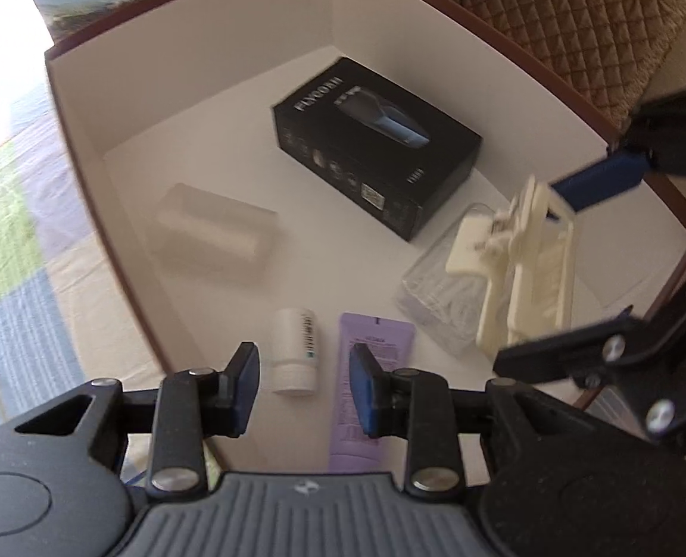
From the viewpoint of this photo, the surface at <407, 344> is 26.0 centimetres away.
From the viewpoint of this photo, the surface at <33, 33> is 40.7 centimetres away.
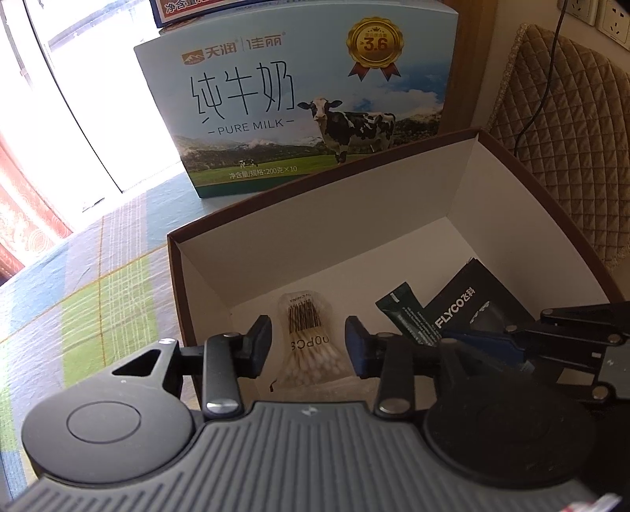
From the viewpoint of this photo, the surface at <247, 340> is 10.4 centimetres away.
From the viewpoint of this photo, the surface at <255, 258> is 20.3 centimetres away.
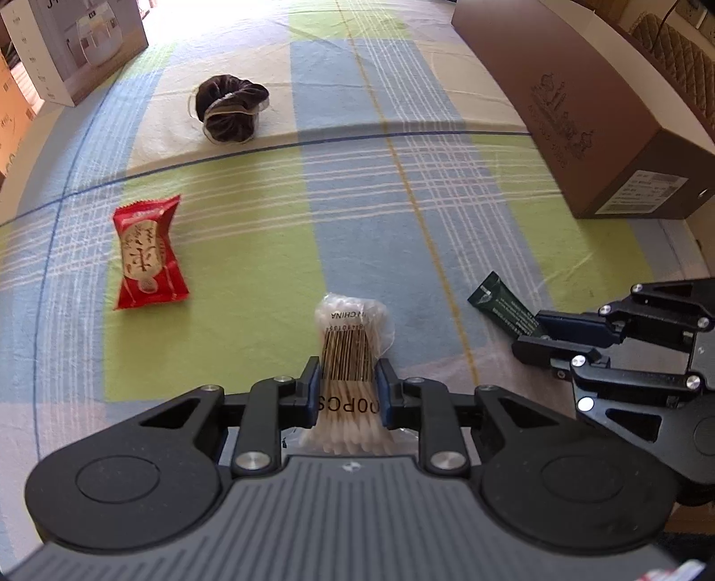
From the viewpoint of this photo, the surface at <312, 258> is 19.4 centimetres away.
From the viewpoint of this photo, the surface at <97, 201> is 20.1 centimetres away.
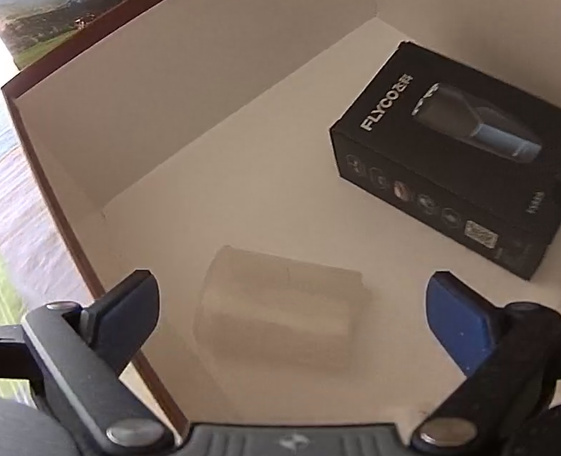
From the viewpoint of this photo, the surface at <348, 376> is 24.9 centimetres away.
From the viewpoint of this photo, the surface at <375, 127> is 26.2 centimetres away.
